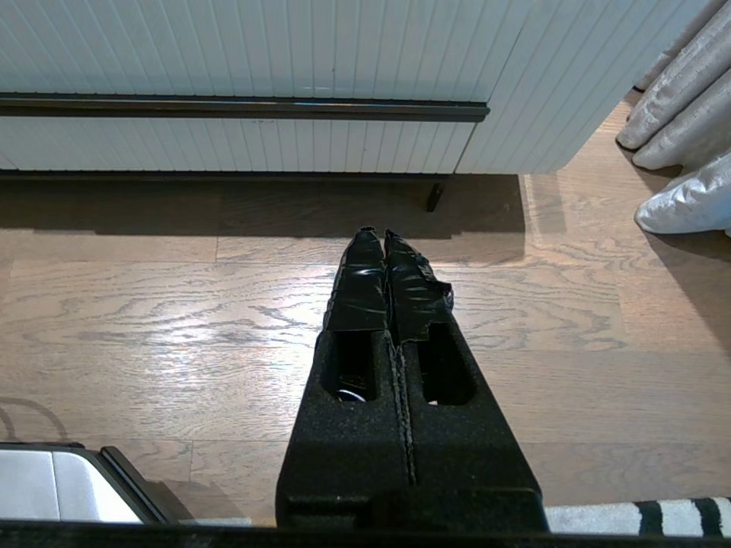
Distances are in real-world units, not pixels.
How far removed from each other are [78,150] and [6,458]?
1.239ft

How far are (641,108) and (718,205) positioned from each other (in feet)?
0.650

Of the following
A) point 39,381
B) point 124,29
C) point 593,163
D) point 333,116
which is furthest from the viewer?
point 593,163

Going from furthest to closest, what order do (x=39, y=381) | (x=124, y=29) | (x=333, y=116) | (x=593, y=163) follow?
(x=593, y=163) > (x=39, y=381) > (x=333, y=116) > (x=124, y=29)

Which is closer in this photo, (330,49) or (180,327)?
(330,49)

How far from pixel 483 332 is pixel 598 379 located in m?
0.170

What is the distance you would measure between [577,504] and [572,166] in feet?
1.692

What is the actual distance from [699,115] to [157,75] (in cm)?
72.0

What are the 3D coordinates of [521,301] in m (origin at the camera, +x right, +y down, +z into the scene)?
(0.229, 0.041, 0.742)

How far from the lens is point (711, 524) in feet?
2.113

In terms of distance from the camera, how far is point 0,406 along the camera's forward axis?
632 mm

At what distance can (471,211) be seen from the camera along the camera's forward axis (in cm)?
79.0

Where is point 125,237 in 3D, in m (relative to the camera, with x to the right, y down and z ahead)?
(-0.373, -0.056, 0.734)

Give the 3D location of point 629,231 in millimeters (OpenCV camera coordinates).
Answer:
(414, -67, 798)

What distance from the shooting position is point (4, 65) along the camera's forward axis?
459mm

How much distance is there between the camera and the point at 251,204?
2.522 ft

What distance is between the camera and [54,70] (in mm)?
469

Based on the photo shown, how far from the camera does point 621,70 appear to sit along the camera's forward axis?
0.505m

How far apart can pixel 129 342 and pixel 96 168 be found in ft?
0.806

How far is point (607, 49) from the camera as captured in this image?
47.8 cm

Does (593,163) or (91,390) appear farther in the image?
(593,163)

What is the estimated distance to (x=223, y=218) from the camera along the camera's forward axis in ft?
2.480

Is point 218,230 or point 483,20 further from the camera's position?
point 218,230
